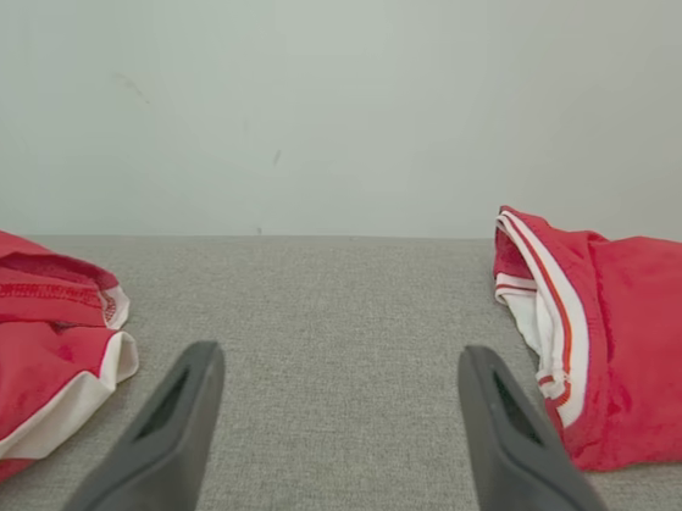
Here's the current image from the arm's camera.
The range from the camera to the surface at (204, 326) is 31.6 centimeters.
Between the surface at (410, 296) and the surface at (123, 156), the object deeper in the scene is the surface at (123, 156).
In camera coordinates, the surface at (214, 39) has a depth of 63.0 centimeters.
In the depth comparison of the surface at (362, 196) and the surface at (650, 272), the closer one is the surface at (650, 272).
Looking through the camera, the surface at (448, 155) is about 67.5 centimeters away.
The estimated distance from the surface at (214, 39) to the surface at (650, 272) is 49.0 centimeters.
